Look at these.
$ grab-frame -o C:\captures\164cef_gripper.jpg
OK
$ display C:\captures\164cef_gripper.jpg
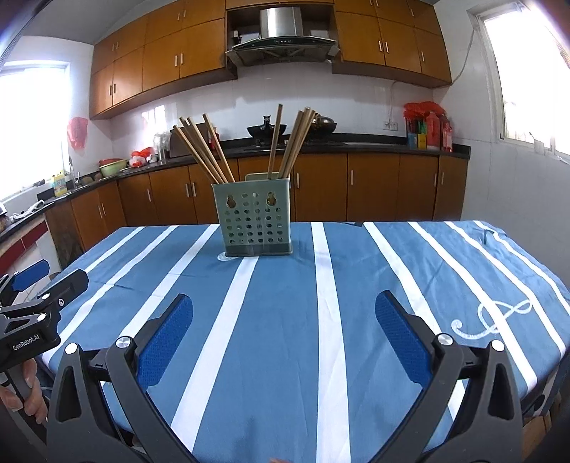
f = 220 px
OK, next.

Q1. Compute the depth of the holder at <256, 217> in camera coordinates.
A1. 0.376 m.

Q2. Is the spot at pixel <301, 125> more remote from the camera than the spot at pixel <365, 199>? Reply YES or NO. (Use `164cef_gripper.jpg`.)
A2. NO.

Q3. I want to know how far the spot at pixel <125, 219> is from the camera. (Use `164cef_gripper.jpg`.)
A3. 1.619 m.

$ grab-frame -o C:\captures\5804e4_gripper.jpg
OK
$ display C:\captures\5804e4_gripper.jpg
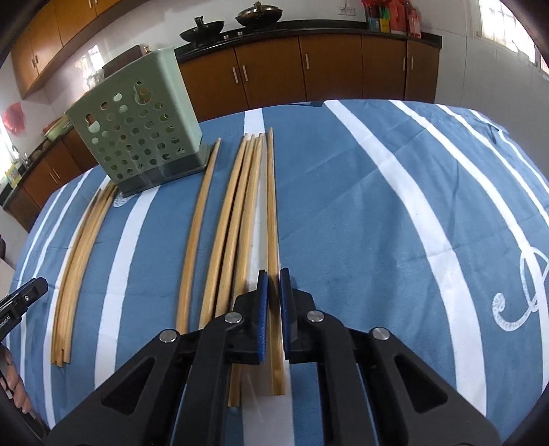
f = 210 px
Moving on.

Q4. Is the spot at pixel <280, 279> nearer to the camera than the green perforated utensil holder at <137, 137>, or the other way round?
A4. The spot at pixel <280, 279>.

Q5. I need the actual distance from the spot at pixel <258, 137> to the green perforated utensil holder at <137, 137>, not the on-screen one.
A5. 0.141 m.

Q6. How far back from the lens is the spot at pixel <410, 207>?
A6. 0.145 m.

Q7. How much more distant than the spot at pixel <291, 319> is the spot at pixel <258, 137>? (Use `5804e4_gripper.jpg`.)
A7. 0.161 m.

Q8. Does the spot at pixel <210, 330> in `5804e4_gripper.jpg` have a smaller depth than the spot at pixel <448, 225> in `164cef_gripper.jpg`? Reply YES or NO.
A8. YES.

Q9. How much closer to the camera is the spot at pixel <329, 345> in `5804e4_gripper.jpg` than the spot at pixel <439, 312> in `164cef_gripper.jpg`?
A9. 0.168 m.

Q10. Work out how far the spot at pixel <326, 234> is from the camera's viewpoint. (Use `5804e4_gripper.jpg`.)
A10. 0.145 m.

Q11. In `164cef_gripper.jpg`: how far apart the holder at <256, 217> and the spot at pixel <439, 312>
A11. 0.326 m.

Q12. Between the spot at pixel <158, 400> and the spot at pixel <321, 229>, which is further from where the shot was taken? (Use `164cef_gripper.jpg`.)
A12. The spot at pixel <321, 229>.

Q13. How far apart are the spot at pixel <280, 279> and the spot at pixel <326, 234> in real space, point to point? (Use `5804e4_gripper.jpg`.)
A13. 0.052 m.

